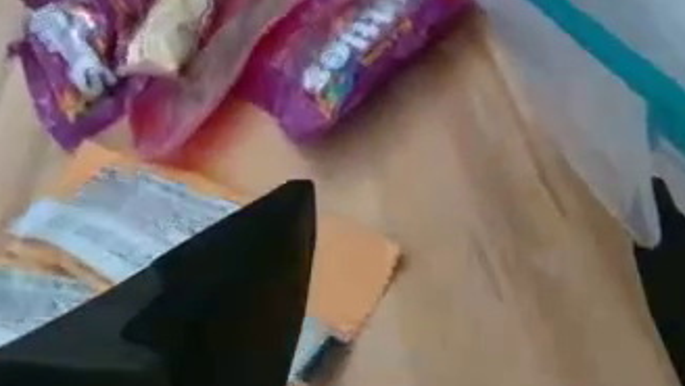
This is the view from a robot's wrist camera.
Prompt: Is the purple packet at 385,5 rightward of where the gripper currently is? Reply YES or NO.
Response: NO

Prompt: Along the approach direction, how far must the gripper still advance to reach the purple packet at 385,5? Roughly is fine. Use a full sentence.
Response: Measured along the approach axis, the fingertips are short of the purple packet at 385,5 by 5 in.

